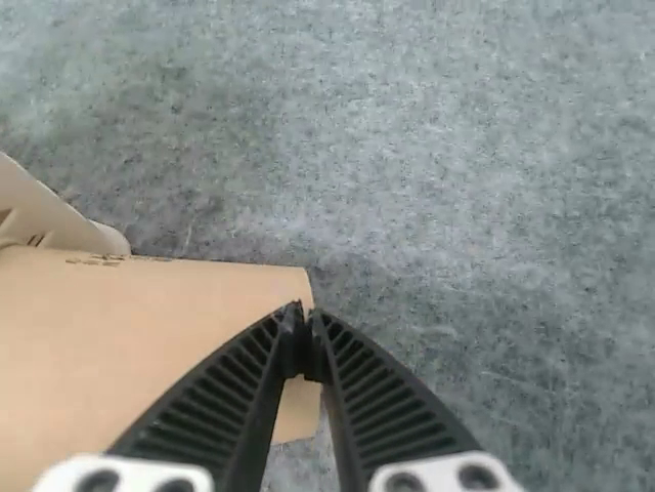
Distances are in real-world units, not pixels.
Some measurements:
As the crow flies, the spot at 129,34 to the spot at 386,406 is 25.3 cm.
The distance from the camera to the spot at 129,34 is 25.6 cm.
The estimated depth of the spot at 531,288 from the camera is 17.7 cm.
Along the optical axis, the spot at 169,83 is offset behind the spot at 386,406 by 14.5 cm.
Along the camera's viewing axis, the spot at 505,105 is 21.2 cm out.
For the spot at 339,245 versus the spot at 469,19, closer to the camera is the spot at 339,245.
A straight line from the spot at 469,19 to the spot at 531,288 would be 14.4 cm long.
